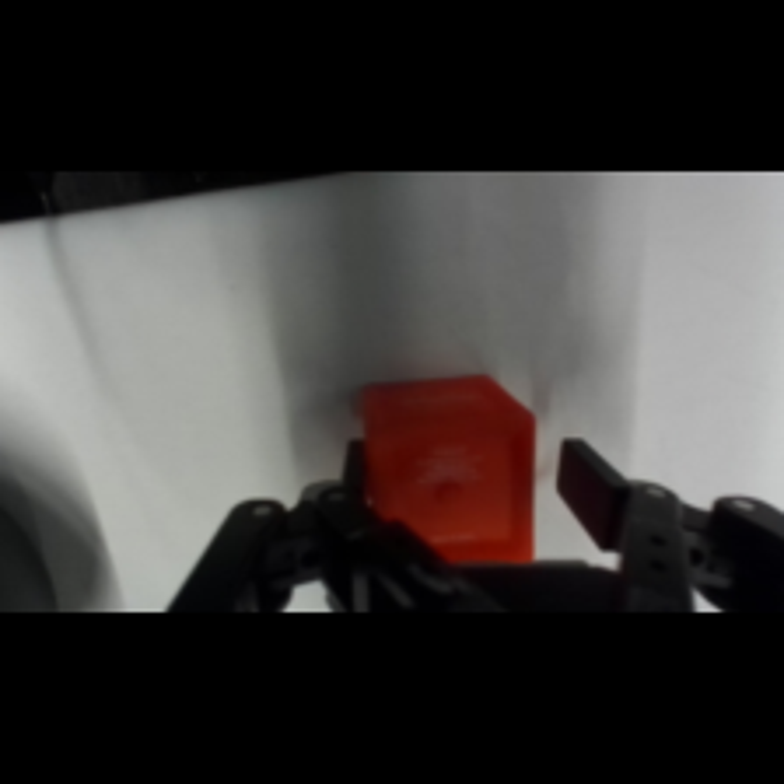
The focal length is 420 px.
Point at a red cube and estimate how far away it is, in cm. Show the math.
Position in the image: (449, 470)
Endpoints: (369, 469), (533, 469)
Size in pixels = 533 - 369 = 164 px
Actual size ~ 5.1 cm
Distance from the camera = focal length * actual size / size in pixels = 420 * 5.1 / 164 = 13.1 cm
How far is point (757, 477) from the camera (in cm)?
19.4
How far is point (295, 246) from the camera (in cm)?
16.2
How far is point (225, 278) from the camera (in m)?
0.164
